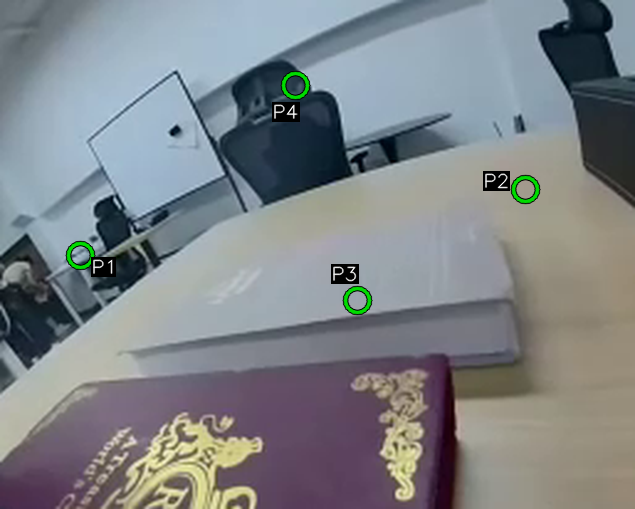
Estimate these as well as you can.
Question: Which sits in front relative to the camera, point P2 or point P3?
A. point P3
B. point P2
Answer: A

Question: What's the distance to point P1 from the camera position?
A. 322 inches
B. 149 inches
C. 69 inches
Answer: B

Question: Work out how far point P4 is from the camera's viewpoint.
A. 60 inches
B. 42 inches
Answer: A

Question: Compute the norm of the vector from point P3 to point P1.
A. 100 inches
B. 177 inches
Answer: B

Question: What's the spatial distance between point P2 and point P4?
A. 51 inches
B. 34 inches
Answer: A

